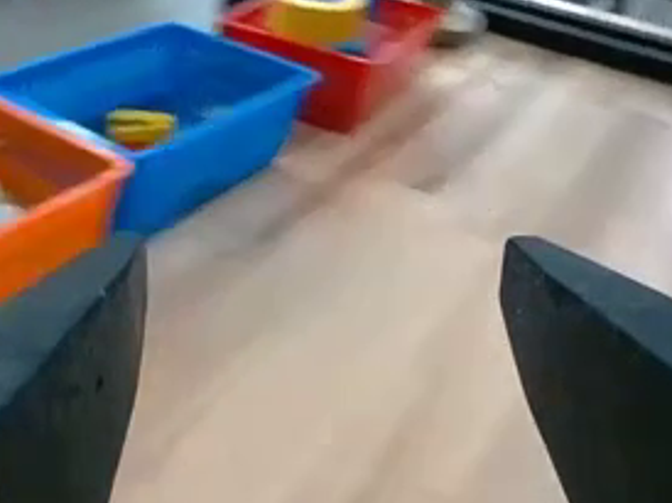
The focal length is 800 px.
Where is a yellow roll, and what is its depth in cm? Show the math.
Position in the image: (322, 11)
Opposite edges: (266, 13), (366, 13)
Size in pixels = 366 - 266 = 100 px
True size ≈ 6.6 cm
Distance from the camera = focal length * true size / size in pixels = 800 * 6.6 / 100 = 52.8 cm
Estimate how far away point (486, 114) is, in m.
0.572
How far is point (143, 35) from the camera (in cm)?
48.4
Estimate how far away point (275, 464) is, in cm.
27.8
